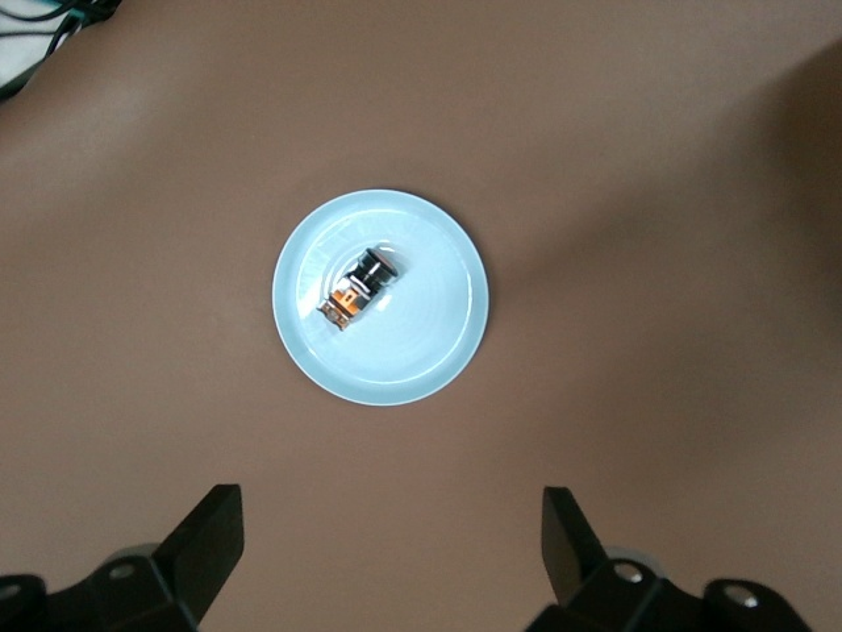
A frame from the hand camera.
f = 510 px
Operator: If held right in front of the wrist camera, which would block more of the view, the component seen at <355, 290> or the blue plate seen at <416, 336>?
Robot: the blue plate
Operator: In a largest-first ranking, would it be wrong to place the component behind the blue plate seen at <416, 336>?
Robot: no
